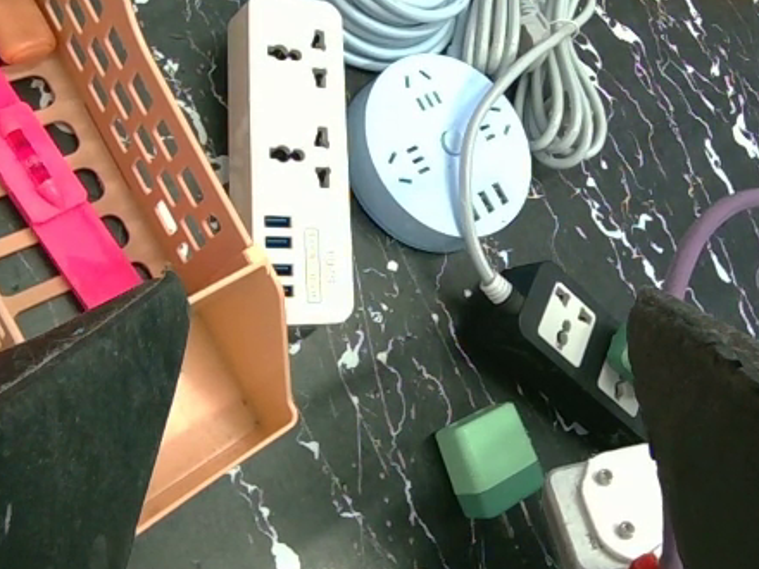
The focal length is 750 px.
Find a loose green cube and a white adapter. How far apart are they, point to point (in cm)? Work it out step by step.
Loose green cube: at (490, 461), depth ≈ 36.4 cm
White adapter: at (609, 512), depth ≈ 25.3 cm
Gap across the image ≈ 3.5 cm
Depth gap = 36.4 − 25.3 = 11.1 cm
Straight-line distance = √(gap across the image² + depth gap²) = √(3.5² + 11.1²) = 11.6 cm
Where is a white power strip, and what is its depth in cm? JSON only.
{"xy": [292, 150], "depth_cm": 34.6}
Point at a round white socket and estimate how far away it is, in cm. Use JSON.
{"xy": [440, 150], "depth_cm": 40.3}
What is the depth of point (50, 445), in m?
0.10
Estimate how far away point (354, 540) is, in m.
0.34
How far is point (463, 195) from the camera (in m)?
0.39
